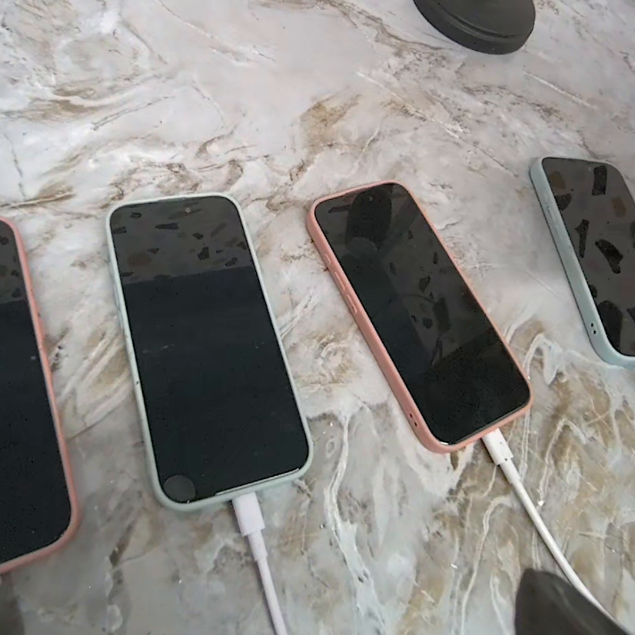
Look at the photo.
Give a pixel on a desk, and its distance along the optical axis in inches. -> (97, 31), 13.2 in
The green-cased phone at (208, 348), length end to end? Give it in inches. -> Around 5.7 in
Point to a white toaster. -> I don't see the white toaster anywhere in the frame.
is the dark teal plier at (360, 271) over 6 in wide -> I can't spot any dark teal plier.
